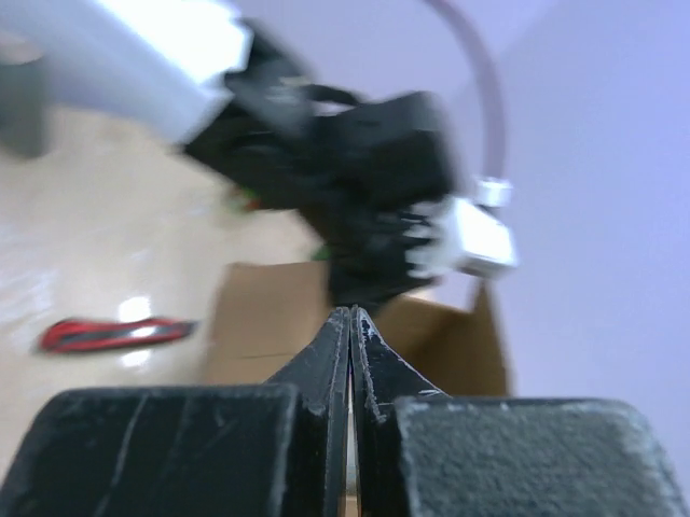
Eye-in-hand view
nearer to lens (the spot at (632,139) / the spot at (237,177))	the spot at (237,177)
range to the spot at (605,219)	23.1 inches
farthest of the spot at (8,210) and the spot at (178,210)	the spot at (178,210)
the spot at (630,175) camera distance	22.1 inches
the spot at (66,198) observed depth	21.3 inches
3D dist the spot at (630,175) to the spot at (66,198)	29.2 inches
